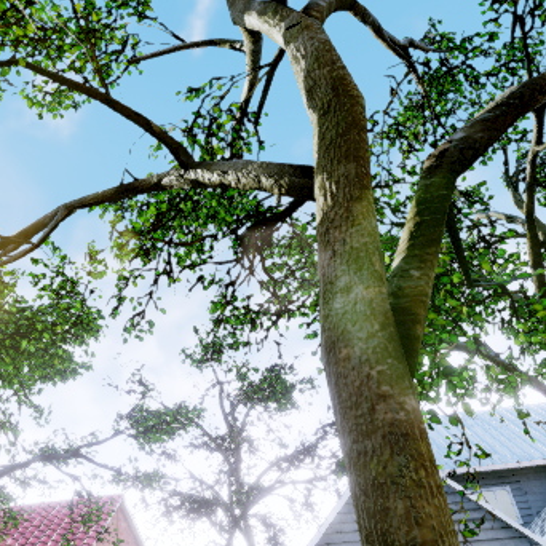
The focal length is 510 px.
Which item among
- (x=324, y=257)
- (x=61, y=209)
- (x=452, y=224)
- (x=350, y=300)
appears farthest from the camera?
(x=61, y=209)

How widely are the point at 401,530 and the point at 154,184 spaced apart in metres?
4.48

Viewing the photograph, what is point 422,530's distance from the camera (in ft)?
8.43

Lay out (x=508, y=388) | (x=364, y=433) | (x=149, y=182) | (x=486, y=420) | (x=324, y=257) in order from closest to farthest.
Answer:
(x=364, y=433), (x=324, y=257), (x=149, y=182), (x=508, y=388), (x=486, y=420)

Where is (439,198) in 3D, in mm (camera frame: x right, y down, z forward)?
(1090, -520, 3756)

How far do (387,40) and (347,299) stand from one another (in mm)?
6917

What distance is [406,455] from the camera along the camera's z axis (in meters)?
2.72

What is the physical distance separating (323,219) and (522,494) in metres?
24.3

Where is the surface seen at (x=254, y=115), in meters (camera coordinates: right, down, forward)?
(-0.33, -2.37, 7.65)

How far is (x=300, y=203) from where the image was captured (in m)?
5.49

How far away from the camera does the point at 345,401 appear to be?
2.89 m

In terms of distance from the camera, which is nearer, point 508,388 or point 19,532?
point 508,388

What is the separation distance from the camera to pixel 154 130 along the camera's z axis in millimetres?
5327

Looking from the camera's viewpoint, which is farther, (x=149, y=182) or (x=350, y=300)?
(x=149, y=182)

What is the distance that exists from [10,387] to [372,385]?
31.1ft

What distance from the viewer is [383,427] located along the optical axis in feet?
9.07

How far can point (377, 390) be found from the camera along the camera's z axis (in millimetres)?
2853

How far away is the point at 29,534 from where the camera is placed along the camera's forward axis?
21.6m

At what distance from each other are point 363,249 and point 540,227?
12.9 metres

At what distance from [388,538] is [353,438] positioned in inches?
18.3

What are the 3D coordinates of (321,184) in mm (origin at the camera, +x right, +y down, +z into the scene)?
(298, -619, 3618)

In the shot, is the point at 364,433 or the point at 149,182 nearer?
the point at 364,433

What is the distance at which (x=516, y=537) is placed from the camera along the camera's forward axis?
15.9 meters
